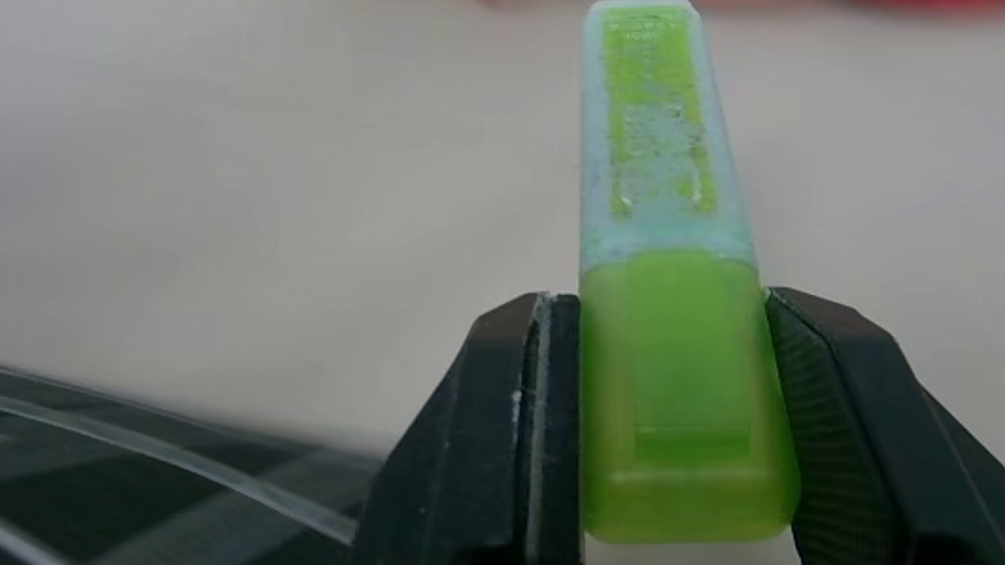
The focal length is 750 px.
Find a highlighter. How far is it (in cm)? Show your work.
Position in the image: (669, 261)
Endpoints: (580, 272), (756, 271)
Span in pixels = √((756 − 580)² + (272 − 271)²) = 176 px
True span ≈ 2.2 cm
Distance from the camera = focal length × true span / span in pixels = 750 × 2.2 / 176 = 9.4 cm
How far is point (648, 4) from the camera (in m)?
0.14
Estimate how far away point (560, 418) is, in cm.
7.0
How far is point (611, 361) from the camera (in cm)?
8.3
